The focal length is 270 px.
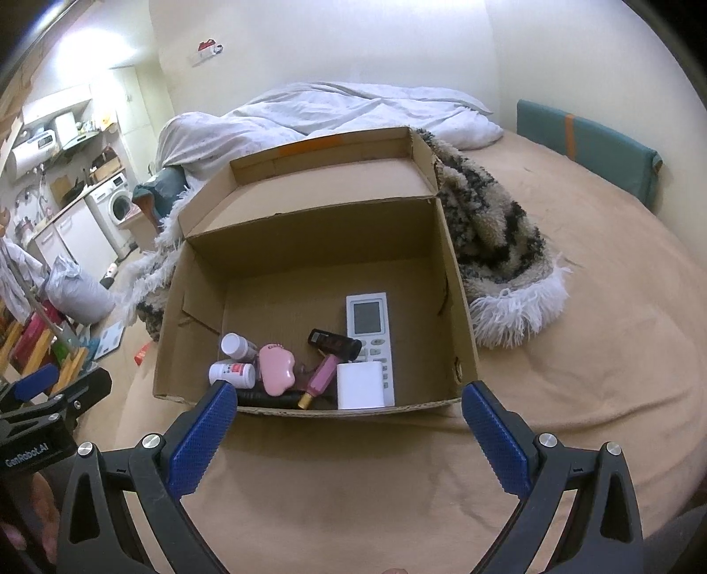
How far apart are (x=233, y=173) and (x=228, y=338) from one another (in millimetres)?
284

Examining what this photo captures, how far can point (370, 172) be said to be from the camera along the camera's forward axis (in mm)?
308

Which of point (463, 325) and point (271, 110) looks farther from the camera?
point (271, 110)

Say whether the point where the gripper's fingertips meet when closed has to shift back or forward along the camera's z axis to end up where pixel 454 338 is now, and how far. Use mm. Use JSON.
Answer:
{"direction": "forward", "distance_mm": 97}

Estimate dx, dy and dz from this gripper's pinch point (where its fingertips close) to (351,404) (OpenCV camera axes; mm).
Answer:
(-2, 48, 95)

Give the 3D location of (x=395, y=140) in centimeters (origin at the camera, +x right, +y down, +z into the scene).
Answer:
(6.4, -24.5, 34.5)

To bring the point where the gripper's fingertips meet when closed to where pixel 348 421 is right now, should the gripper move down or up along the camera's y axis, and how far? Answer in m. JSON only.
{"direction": "down", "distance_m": 0.077}

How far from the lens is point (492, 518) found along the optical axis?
155mm

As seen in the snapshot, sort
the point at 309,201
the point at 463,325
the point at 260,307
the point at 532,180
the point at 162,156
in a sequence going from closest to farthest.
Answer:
the point at 463,325, the point at 309,201, the point at 260,307, the point at 162,156, the point at 532,180

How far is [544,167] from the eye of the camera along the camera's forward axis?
70.3 cm

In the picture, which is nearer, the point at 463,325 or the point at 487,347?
the point at 463,325

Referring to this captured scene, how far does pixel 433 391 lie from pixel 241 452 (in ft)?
0.68

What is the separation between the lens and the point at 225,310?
34.1cm

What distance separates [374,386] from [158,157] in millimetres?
855

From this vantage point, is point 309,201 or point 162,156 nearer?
point 309,201

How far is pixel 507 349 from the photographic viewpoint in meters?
0.27

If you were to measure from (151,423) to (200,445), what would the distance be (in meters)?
0.31

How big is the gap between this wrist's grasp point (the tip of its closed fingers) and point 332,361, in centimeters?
12.9

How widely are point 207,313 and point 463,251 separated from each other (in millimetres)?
336

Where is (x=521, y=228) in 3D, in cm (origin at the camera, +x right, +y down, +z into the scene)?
(21.3, -9.8, 28.5)

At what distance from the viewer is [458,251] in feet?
1.08

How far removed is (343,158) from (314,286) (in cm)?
20.4

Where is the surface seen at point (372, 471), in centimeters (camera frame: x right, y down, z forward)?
(1.8, 14.9, 21.2)

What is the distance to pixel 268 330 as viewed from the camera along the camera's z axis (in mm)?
319

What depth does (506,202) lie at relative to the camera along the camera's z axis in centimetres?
28.8

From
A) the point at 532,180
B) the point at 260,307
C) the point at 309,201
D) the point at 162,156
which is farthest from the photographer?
the point at 532,180

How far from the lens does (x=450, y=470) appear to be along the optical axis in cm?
19.9
